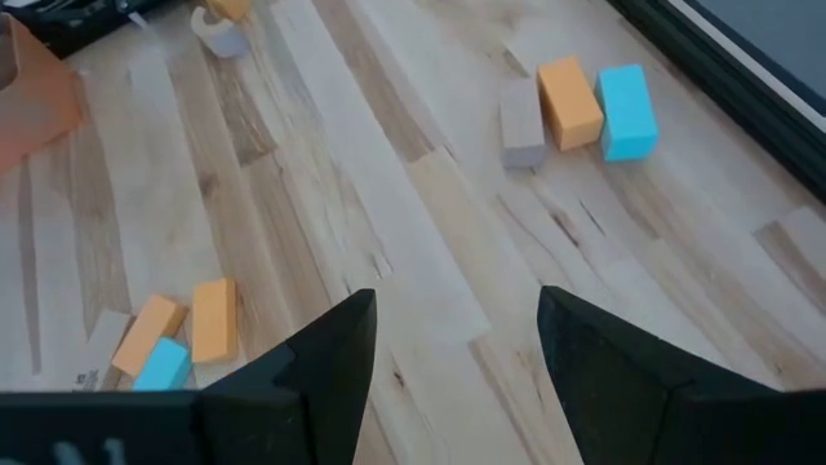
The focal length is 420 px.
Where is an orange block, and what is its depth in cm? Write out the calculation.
Location: (574, 115)
Edge pixels: (555, 63), (585, 144)
Apparent size = √((585 - 555)² + (144 - 63)²) = 86 px
True size ≈ 6.6 cm
Depth = focal length × true size / apparent size = 420 × 6.6 / 86 = 32.2 cm
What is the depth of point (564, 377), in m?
0.090
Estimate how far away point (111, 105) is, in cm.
45.8
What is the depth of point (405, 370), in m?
0.289
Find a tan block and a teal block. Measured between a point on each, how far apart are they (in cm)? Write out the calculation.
Tan block: pixel (213, 299), depth ≈ 32.6 cm
Teal block: pixel (629, 137), depth ≈ 28.5 cm
Gap across the image ≈ 32.6 cm
Depth gap = 32.6 - 28.5 = 4.1 cm
Straight-line distance = √(gap across the image² + depth gap²) = √(32.6² + 4.1²) = 32.9 cm
